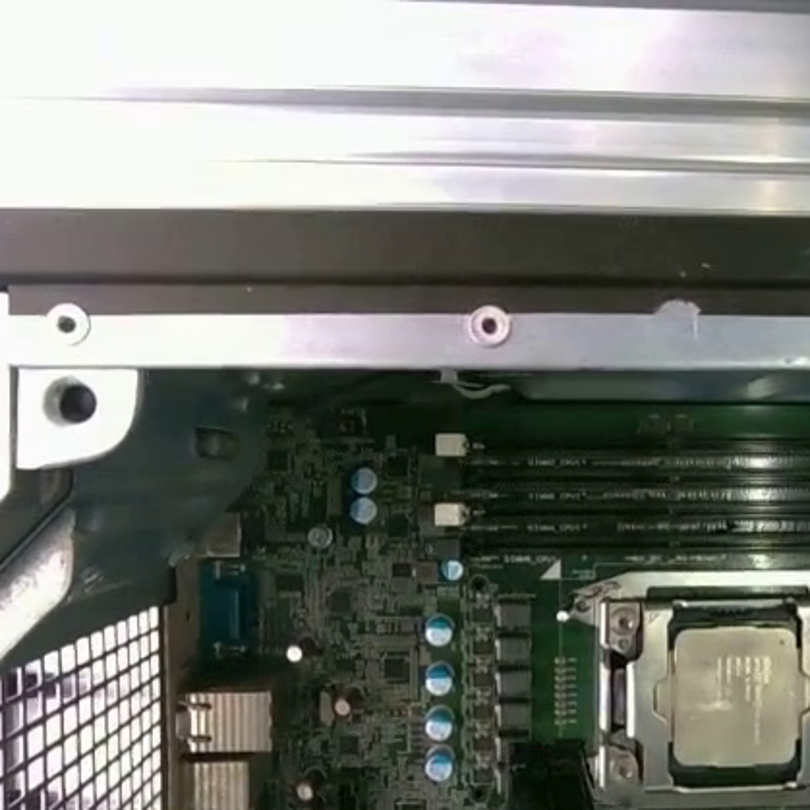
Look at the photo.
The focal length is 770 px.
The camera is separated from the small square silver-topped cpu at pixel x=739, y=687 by 23.6 centimeters.
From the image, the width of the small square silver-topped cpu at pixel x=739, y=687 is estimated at 4.1 centimeters.
